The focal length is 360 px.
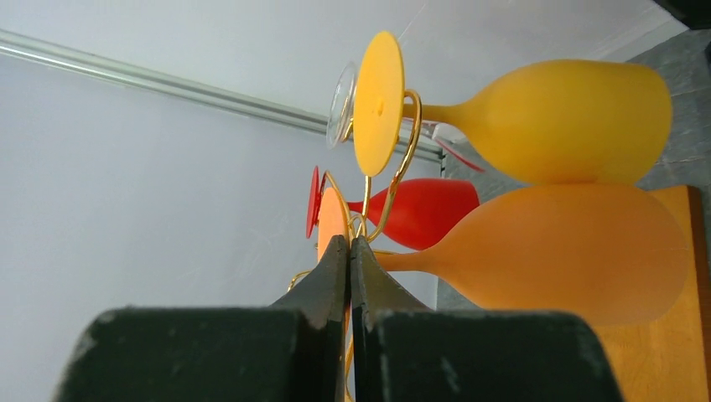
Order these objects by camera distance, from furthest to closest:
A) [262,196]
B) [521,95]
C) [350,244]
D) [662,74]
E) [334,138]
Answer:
[262,196] → [662,74] → [334,138] → [521,95] → [350,244]

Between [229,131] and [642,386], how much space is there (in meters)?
0.702

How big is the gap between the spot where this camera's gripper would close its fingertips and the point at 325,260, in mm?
37

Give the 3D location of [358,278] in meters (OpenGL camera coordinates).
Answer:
(0.001, -0.021, -0.097)

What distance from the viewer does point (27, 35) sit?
58.8 cm

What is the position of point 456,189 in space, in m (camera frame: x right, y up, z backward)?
(0.105, 0.013, -0.371)

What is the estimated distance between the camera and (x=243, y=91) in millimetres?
686

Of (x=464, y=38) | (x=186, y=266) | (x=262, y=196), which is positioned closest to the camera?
(x=464, y=38)

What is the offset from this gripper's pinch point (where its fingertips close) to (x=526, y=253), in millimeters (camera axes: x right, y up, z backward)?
(81, -7, -17)

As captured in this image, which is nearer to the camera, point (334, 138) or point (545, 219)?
point (545, 219)

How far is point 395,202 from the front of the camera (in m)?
0.366

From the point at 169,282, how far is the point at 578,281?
635 mm

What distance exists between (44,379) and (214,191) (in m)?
0.380

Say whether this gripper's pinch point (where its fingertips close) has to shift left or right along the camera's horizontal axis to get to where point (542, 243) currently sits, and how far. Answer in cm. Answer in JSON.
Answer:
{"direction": "right", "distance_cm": 8.9}

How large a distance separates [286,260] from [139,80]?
42.1 centimetres

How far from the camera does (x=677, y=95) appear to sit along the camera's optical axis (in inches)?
14.63

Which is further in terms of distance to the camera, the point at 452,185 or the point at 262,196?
the point at 262,196

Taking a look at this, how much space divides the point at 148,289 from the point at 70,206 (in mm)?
186

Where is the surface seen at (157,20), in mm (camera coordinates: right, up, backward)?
(-284, 263, -518)

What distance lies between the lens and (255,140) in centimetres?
71.9

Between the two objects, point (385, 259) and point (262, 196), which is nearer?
point (385, 259)

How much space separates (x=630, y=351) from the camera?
0.348 m

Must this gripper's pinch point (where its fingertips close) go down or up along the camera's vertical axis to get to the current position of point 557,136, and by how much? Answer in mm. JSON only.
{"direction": "up", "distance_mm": 54}

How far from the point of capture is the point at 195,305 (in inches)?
25.03

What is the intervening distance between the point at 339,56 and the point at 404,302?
1.747 feet

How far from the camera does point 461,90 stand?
1.972 ft

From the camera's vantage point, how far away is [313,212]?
36.1 cm
